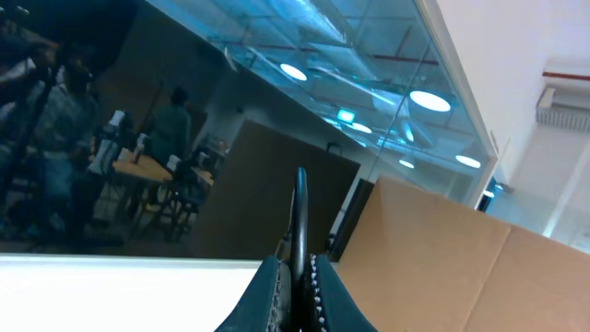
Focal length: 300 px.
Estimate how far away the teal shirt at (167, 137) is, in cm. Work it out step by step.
Real span ≈ 11.1 cm
Edge pixels: (164, 164), (172, 105)
Span in pixels = √((172 − 164)² + (164 − 105)²) = 60 px
Distance = focal length × real span ÷ span in pixels = 300 × 11.1 ÷ 60 = 55.5 cm
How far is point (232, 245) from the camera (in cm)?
75.3
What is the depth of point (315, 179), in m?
0.898
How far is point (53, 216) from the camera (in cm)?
45.7
